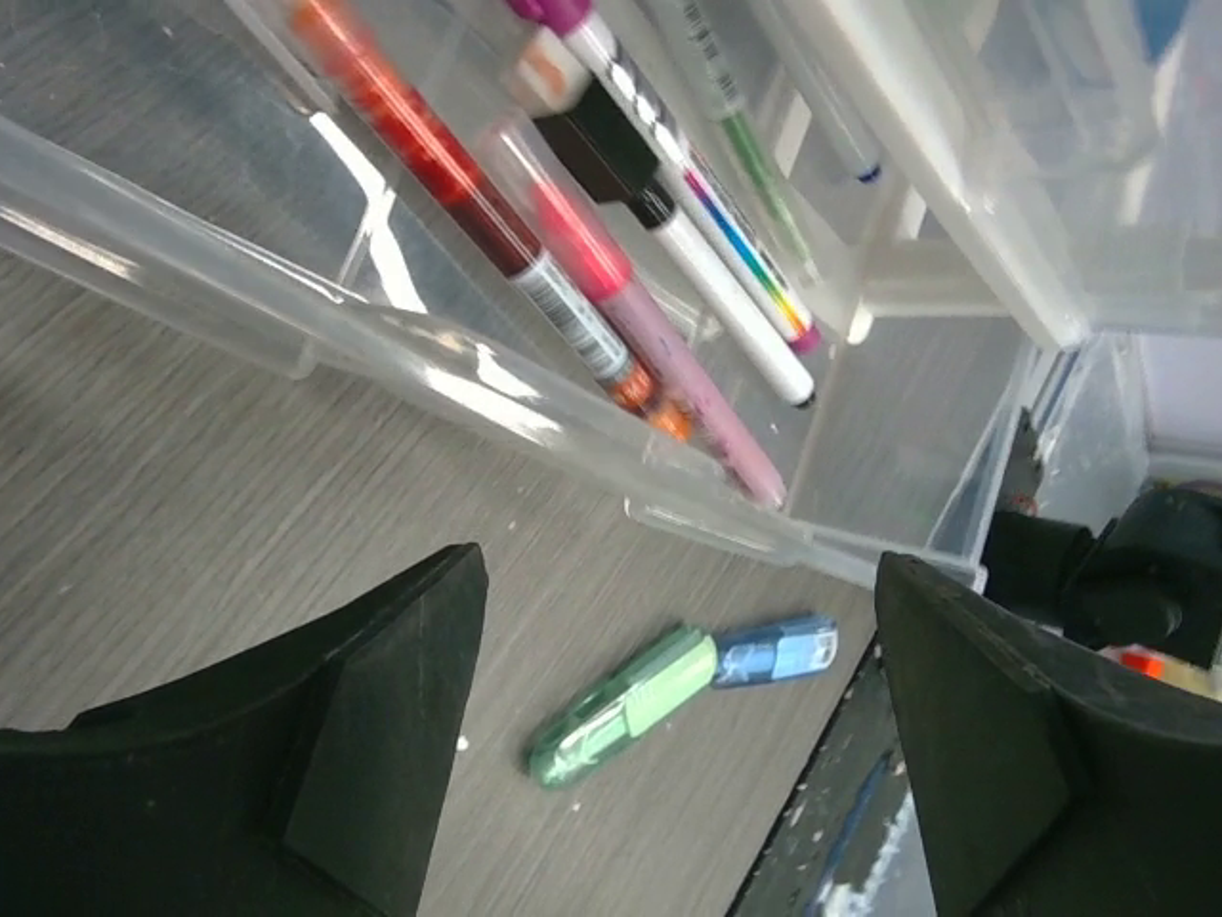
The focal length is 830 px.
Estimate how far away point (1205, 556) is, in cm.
39.3
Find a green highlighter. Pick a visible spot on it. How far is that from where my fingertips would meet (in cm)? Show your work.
Where the fingertips would meet: at (673, 562), depth ≈ 14.9 cm
Green highlighter: at (627, 705), depth ≈ 29.5 cm
Forward = object depth - fingertip depth = 29.5 - 14.9 = 14.6 cm
Right of the fingertips ≈ -2.0 cm
Down from the fingertips ≈ 7.0 cm
Total distance = √(forward² + right² + down²) = √(14.6² + (-2.0)² + 7.0²) = 16.3 cm
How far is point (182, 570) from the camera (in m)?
0.19
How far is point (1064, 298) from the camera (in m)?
0.20
